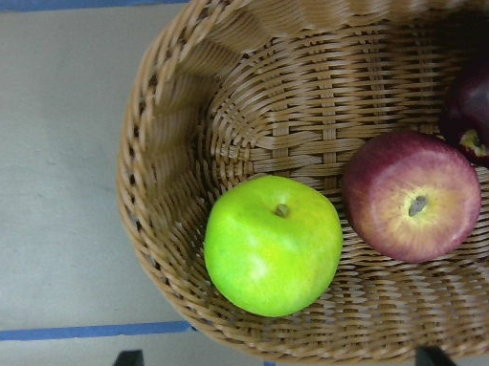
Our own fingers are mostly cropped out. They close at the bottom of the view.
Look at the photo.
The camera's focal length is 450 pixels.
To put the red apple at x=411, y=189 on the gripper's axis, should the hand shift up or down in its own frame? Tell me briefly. It's up in the gripper's frame.
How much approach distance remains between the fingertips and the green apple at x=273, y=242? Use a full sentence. The forward distance from the fingertips along the gripper's pointing direction to the green apple at x=273, y=242 is 0.088 meters.
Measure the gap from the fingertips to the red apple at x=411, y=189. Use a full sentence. The distance separating the red apple at x=411, y=189 from the fingertips is 0.126 meters.
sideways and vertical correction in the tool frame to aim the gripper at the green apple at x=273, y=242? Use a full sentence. It's 0.004 meters right and 0.023 meters up in the gripper's frame.
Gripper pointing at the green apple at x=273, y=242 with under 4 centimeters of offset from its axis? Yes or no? yes
